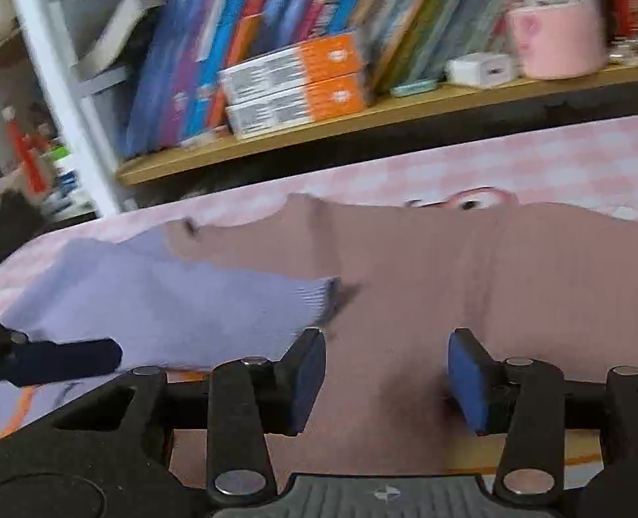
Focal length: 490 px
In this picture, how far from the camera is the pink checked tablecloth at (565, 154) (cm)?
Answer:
33.3
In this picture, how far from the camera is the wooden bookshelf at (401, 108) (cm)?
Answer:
44.6
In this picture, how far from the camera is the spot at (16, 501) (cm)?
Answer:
4.9
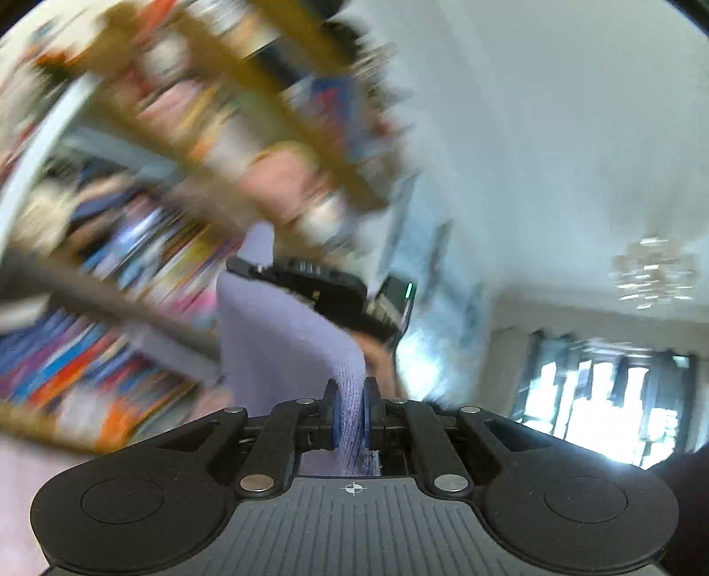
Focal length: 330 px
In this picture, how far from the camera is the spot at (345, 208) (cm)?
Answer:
95.6
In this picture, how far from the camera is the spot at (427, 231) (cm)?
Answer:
202.6
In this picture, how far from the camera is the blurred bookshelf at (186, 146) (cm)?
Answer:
52.4
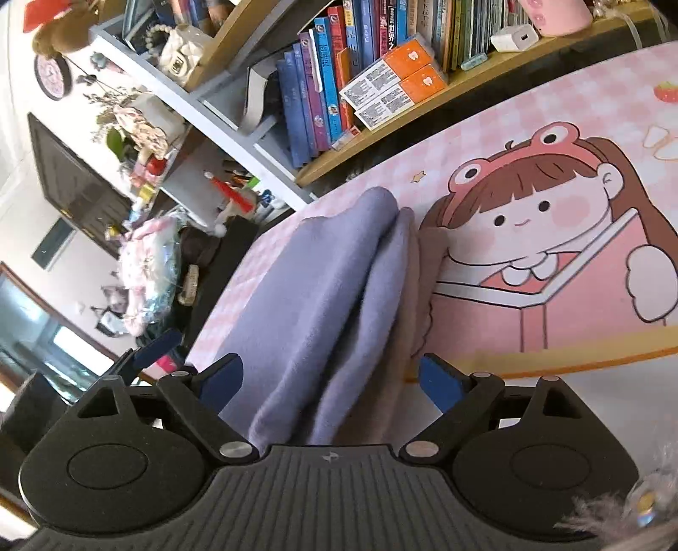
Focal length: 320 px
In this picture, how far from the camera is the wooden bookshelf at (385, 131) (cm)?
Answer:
42.7
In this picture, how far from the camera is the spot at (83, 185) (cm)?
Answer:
147.2
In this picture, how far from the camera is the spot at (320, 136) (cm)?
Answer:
54.6
